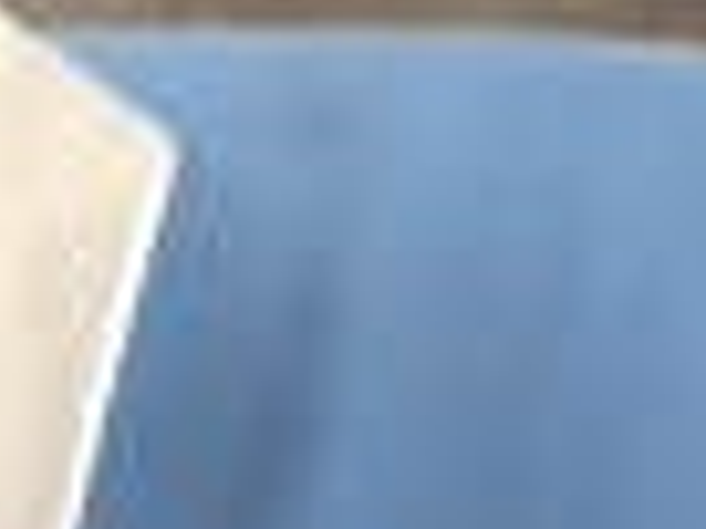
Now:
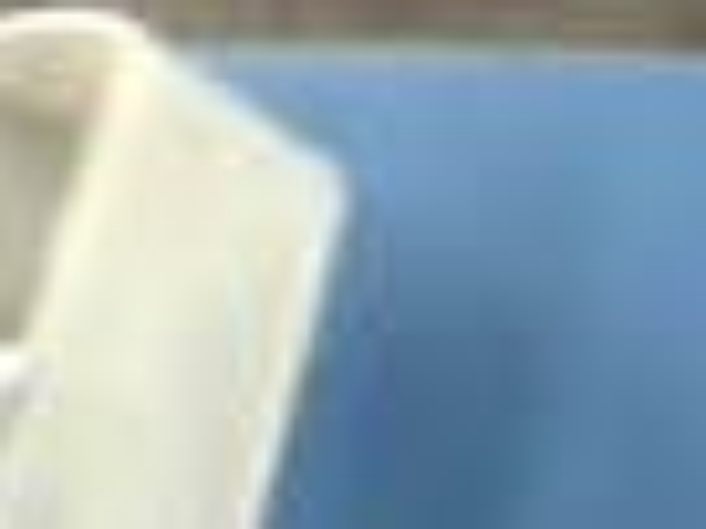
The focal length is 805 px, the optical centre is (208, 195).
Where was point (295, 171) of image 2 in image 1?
[131, 129]
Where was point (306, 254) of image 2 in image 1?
[142, 204]
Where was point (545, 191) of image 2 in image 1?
[347, 150]
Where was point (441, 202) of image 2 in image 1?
[259, 161]
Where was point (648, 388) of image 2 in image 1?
[430, 315]
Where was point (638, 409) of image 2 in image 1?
[421, 333]
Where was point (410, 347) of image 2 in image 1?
[229, 286]
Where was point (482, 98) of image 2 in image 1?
[299, 72]
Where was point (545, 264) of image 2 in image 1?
[344, 212]
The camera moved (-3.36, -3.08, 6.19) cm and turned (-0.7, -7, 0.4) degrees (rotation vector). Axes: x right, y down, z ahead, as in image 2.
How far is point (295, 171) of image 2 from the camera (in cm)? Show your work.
Match in image 1: (131, 129)
Lens distortion: small
Without the rotation = (131, 129) rotated by (0.7, 7, -0.4) degrees = (229, 120)
Shift in x = 229 - 295 = -66 px
Pixels from centre = 229 - 208 = 21 px
Depth = (focal length * move right - pixels from centre * move ahead) / shift = (805 * (-3.36) - 21 * 6.19) / (-66) = (-2704.8 - 129.99) / (-66) = -2834.79 / (-66) = 43.0 cm
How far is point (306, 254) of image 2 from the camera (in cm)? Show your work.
Match in image 1: (142, 204)
Lens distortion: small
Without the rotation = (142, 204) rotated by (0.7, 7, -0.4) degrees = (241, 194)
Shift in x = 241 - 306 = -65 px
Pixels from centre = 241 - 208 = 33 px
Depth = (focal length * move right - pixels from centre * move ahead) / shift = (805 * (-3.36) - 33 * 6.19) / (-65) = (-2704.8 - 204.27) / (-65) = -2909.07 / (-65) = 44.8 cm
